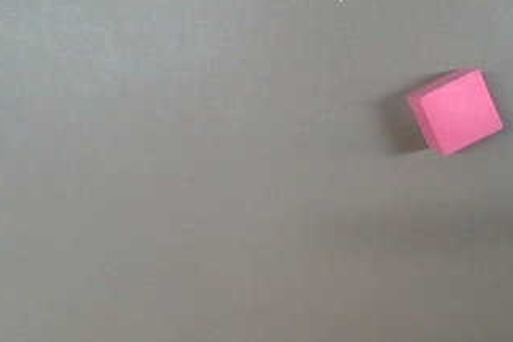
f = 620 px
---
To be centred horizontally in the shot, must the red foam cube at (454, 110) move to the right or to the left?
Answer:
Left
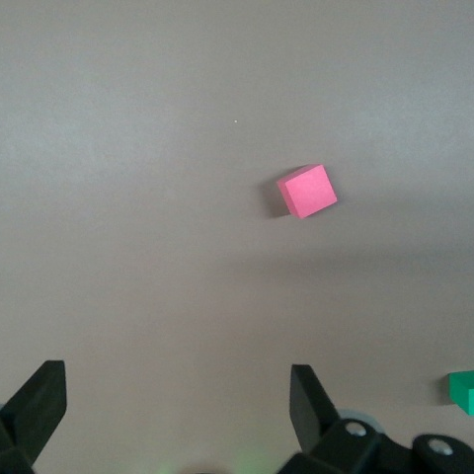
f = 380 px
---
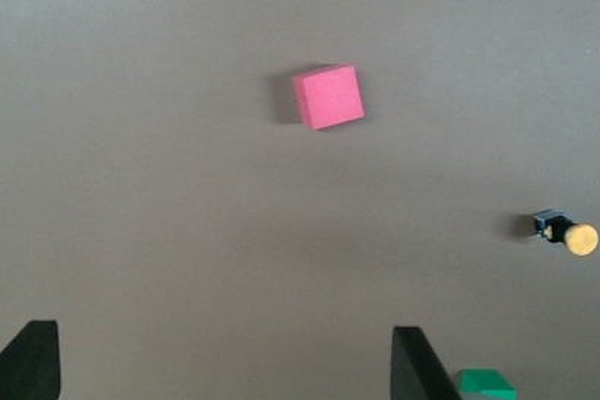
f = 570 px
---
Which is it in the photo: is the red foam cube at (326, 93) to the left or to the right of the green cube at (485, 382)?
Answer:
Left
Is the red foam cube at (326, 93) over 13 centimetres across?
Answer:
No
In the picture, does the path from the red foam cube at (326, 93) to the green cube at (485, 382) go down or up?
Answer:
Down
